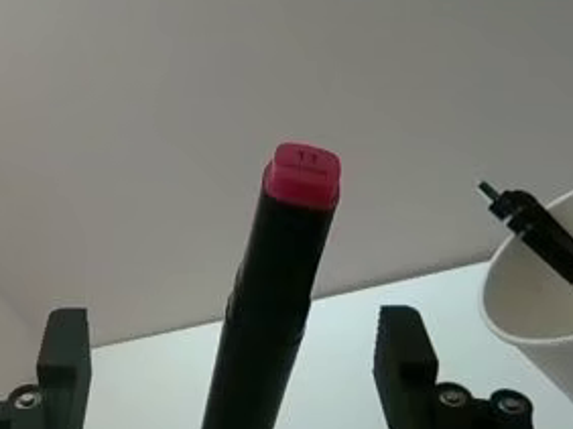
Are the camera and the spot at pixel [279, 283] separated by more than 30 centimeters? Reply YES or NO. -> NO
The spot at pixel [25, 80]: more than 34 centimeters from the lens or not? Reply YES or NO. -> YES
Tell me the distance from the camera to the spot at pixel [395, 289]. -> 61.4 centimeters.
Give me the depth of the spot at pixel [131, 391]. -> Around 79.0 centimeters.
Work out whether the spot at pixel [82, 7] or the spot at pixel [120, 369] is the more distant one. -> The spot at pixel [120, 369] is more distant.
